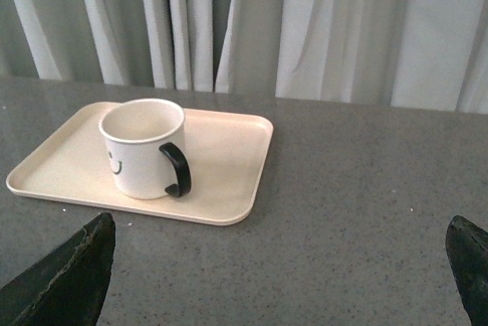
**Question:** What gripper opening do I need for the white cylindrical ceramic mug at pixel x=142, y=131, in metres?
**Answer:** 0.083 metres

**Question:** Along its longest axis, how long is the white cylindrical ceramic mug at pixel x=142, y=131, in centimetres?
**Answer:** 12.1 centimetres

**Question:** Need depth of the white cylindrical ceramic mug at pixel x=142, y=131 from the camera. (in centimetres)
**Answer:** 50.0 centimetres

